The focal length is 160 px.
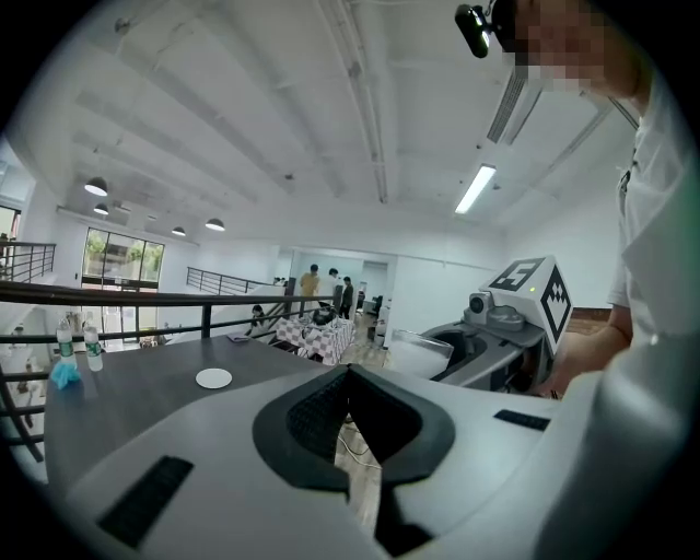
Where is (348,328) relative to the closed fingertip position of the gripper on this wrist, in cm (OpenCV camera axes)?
(-3.8, 64.6, 224.8)

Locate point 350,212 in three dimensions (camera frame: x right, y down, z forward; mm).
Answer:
(4, -1756, 4044)

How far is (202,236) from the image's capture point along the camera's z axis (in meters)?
5.45

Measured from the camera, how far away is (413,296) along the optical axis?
3614mm

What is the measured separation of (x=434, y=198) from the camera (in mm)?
3345

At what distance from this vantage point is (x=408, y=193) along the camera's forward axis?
343.8 centimetres

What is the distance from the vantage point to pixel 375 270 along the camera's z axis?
574.3 cm

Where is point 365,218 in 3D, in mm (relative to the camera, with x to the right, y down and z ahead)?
(386, -1571, 3948)

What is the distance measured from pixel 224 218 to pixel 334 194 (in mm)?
4463

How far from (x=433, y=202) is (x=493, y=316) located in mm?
4317

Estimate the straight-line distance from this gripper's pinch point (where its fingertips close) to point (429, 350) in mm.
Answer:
55

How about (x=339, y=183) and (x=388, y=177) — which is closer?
(x=388, y=177)

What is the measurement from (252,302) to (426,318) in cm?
343.8

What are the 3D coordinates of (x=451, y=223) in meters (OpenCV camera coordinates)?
(2.389, -1.364, 3.443)

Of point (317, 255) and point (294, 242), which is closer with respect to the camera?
point (294, 242)

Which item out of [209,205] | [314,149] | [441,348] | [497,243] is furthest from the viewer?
[209,205]

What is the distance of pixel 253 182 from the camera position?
148.51 inches

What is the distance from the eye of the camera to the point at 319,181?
12.181 ft

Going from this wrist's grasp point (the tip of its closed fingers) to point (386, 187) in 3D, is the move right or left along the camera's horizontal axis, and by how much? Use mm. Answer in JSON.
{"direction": "right", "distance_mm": 769}

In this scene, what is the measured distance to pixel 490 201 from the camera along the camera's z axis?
2.59m

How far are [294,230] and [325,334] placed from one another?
3570 mm

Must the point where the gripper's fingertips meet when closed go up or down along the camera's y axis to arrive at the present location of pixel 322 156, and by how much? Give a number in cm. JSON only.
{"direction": "up", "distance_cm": 260.7}

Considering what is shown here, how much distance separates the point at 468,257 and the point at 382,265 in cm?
288.1

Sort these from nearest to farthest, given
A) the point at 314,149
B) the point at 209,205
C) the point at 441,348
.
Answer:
1. the point at 441,348
2. the point at 314,149
3. the point at 209,205

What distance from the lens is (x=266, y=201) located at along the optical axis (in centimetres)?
467.7

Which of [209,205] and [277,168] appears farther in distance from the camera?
[209,205]

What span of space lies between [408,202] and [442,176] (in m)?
1.16
